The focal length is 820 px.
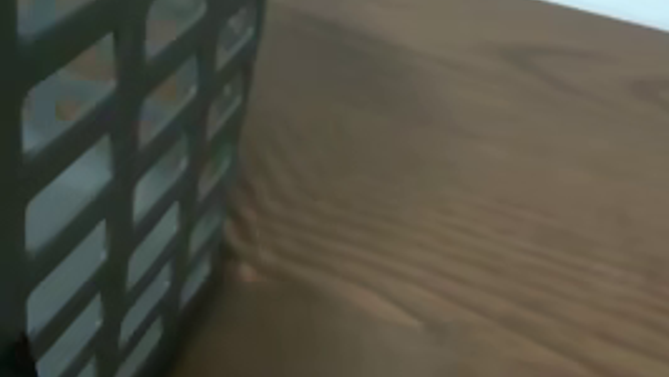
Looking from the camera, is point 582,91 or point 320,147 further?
point 582,91

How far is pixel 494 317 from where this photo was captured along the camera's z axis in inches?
13.11

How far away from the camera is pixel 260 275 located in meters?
0.34

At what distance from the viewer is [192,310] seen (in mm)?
300

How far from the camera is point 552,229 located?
1.241 ft

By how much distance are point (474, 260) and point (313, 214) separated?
0.241 feet

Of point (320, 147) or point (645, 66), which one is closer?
point (320, 147)

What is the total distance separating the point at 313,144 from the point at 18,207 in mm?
271

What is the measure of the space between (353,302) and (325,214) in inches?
2.04

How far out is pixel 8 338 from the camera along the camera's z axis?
151mm

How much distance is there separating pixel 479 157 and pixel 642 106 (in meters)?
0.13

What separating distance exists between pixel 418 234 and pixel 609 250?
0.295 ft

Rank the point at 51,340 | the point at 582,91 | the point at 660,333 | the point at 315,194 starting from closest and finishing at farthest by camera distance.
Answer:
the point at 51,340 → the point at 660,333 → the point at 315,194 → the point at 582,91

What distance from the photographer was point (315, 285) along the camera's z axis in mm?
337

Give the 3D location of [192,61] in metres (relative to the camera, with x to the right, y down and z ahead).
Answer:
(-0.033, -0.031, 0.197)

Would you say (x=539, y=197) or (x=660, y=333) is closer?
(x=660, y=333)

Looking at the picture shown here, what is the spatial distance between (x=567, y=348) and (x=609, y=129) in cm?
17.0

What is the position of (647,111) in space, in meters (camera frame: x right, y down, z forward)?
(0.187, -0.045, 0.469)

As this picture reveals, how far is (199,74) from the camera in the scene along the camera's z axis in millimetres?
202

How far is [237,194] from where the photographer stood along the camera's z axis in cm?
37.5

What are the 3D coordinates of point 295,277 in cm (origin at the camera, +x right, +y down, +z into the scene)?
(-1.4, 3.5, 33.8)

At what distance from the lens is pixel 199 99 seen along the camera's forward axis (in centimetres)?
20.7

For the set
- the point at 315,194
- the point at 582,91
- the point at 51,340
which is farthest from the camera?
the point at 582,91
